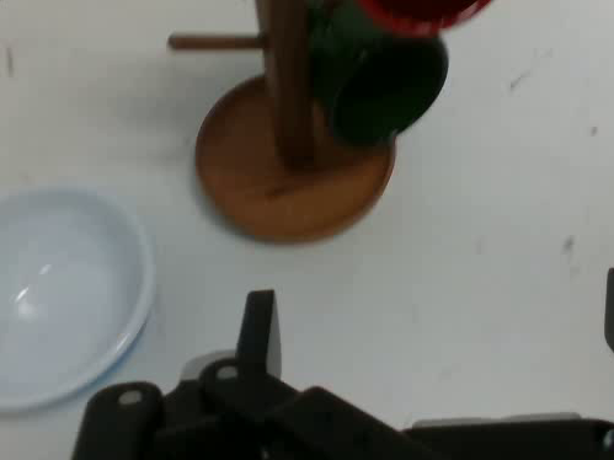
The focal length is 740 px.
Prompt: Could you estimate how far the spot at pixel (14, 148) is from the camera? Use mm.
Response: Roughly 563 mm

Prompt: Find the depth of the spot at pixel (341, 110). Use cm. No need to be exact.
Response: Roughly 48 cm

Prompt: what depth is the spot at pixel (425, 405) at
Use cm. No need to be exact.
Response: Roughly 48 cm

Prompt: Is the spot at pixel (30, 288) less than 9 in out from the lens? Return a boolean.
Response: False

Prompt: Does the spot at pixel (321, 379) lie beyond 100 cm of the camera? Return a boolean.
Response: False

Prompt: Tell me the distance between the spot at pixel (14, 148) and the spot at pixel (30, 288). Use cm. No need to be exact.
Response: Roughly 13 cm

